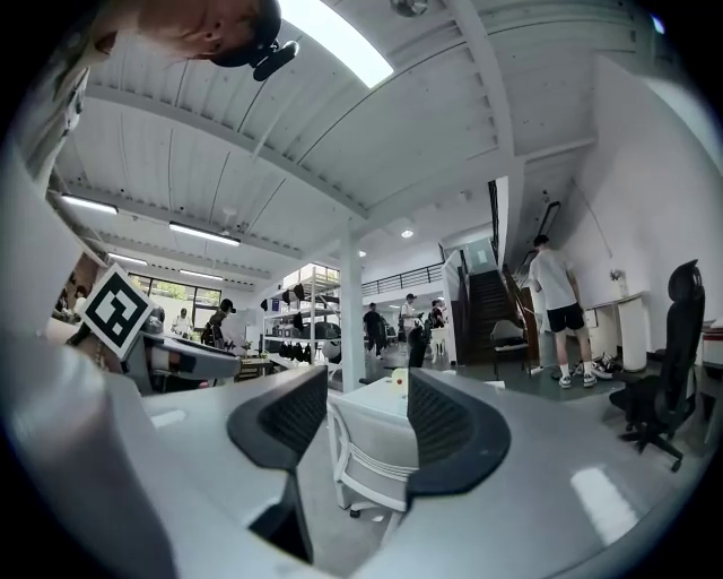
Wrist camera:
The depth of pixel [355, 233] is 8.7 ft.
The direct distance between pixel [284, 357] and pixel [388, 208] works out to 9.2 ft.
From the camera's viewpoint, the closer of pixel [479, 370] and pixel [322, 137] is pixel [322, 137].
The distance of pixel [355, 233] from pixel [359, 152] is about 4.2 ft.
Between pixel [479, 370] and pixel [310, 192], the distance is 12.4 ft.
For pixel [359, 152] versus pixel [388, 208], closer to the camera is pixel [359, 152].
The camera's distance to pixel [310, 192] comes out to 6.7 ft.
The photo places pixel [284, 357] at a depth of 8.2 ft.
